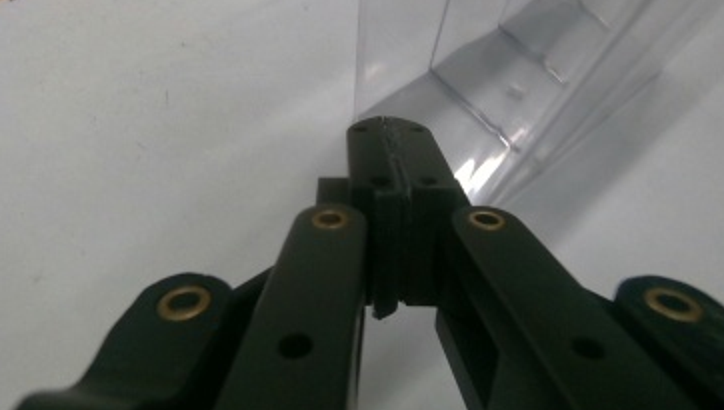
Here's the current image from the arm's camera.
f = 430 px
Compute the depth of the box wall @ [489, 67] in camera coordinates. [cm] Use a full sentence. The depth of the box wall @ [489, 67] is 17.5 cm.
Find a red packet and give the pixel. I can't see the red packet here.
